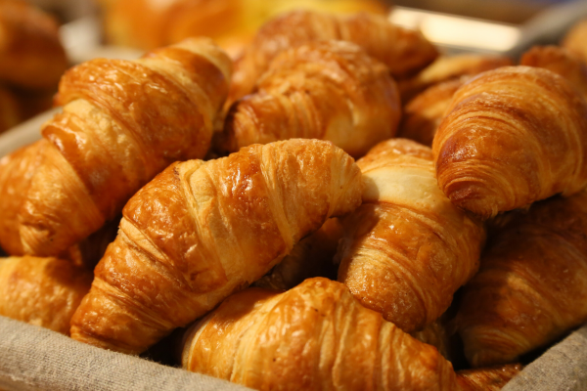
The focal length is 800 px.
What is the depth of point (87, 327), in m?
0.352
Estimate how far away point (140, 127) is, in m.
0.370
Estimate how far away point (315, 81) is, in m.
0.407
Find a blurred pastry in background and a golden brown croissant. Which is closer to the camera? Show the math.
Blurred pastry in background: at (333, 27), depth ~ 46.5 cm
Golden brown croissant: at (210, 236), depth ~ 34.2 cm
Comparison: 34.2 < 46.5
Closer to the camera: golden brown croissant
